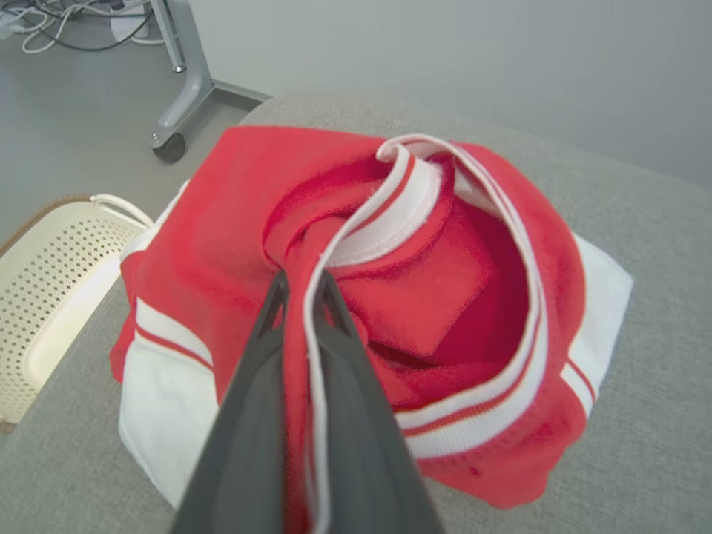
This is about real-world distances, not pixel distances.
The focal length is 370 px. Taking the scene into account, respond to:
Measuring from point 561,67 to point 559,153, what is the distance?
28.5 centimetres

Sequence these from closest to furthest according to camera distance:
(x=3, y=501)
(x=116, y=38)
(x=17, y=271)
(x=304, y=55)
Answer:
1. (x=3, y=501)
2. (x=17, y=271)
3. (x=304, y=55)
4. (x=116, y=38)

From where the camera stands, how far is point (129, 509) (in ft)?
0.56

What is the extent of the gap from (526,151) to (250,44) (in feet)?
1.86

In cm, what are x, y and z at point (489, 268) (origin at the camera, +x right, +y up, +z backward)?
(4.8, 0.0, -13.7)

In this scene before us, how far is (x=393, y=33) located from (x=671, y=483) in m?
0.58

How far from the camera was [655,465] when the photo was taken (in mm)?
191

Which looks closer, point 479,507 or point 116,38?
point 479,507

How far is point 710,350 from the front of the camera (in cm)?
22.2

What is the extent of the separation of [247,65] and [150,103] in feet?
1.15

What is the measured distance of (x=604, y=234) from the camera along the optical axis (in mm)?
258

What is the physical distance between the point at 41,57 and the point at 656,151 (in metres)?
1.48

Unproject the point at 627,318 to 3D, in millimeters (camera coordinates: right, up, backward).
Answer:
(157, -30, -227)

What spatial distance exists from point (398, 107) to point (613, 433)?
0.28m

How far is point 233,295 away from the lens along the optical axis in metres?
0.13

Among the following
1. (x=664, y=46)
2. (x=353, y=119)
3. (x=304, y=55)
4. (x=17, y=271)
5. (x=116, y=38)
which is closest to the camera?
(x=353, y=119)

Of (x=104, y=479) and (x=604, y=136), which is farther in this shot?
(x=604, y=136)

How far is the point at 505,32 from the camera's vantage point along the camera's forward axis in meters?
0.49

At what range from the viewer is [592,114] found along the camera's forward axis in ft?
1.76

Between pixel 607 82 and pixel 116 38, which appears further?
pixel 116 38

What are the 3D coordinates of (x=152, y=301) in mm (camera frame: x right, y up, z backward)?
(-88, -15, -149)

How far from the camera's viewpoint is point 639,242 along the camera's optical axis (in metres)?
0.26

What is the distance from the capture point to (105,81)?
884 mm
